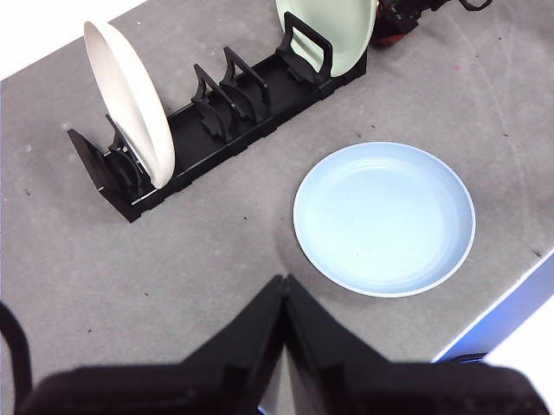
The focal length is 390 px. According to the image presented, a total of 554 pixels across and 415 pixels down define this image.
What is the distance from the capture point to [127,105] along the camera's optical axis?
520 millimetres

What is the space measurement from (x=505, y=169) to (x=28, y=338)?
1.955ft

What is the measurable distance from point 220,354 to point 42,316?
1.584 ft

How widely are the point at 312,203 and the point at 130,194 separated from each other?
0.788ft

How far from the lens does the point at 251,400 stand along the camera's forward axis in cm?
7.5

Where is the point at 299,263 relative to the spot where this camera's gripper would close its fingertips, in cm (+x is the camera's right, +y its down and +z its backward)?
(1.7, 3.4, -33.2)

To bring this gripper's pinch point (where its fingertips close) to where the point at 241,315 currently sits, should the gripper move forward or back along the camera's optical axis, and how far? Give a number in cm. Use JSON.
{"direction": "back", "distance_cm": 2.3}

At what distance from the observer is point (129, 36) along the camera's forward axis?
0.714 metres

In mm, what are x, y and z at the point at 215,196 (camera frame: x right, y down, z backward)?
(-89, -15, -518)

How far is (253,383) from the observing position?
77 mm

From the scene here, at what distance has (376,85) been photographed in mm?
573

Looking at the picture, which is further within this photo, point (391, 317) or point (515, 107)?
point (515, 107)

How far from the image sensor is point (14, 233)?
0.535m

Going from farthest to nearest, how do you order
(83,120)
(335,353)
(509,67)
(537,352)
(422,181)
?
(83,120), (509,67), (422,181), (537,352), (335,353)

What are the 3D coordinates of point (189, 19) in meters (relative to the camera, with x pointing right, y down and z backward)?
(-0.171, -0.343, -0.717)

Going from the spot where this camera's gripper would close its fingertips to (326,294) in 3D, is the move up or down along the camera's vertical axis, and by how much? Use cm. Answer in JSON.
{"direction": "down", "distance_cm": 6.6}

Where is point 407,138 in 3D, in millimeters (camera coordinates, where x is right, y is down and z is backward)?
(163, -91, -518)

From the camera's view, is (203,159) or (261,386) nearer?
(261,386)

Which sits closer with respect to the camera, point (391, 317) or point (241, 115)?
point (391, 317)

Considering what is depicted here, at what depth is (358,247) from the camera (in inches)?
17.70

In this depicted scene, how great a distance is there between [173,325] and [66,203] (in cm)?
24.9

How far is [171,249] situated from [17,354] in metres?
0.205

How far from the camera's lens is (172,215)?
51.2cm

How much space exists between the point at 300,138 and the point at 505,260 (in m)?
0.290

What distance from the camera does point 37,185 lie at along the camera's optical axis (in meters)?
0.572

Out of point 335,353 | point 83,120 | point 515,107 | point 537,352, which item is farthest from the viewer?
point 83,120

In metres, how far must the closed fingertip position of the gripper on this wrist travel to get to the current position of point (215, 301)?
0.342
